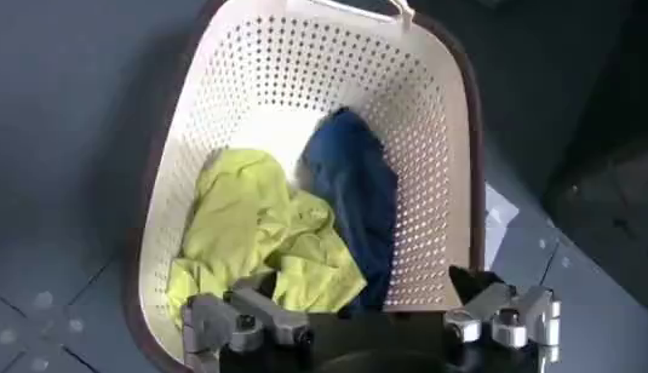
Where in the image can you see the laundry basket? x=313, y=90
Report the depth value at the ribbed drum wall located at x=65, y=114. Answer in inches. Not in view
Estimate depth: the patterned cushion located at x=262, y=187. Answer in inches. Not in view
